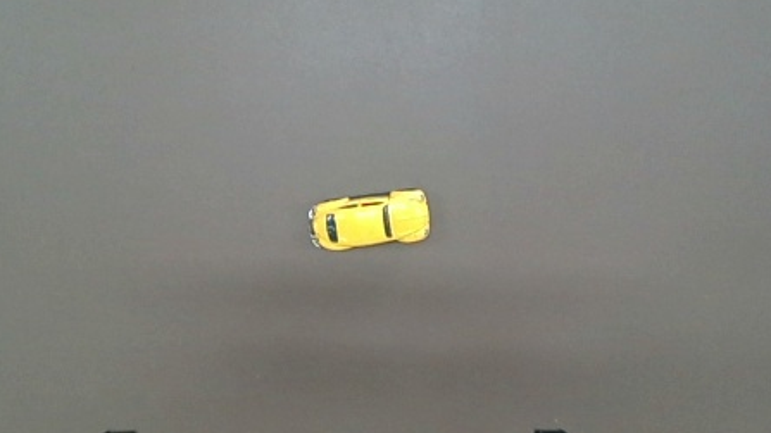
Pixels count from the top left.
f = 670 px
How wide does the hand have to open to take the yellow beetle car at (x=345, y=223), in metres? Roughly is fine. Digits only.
0.04
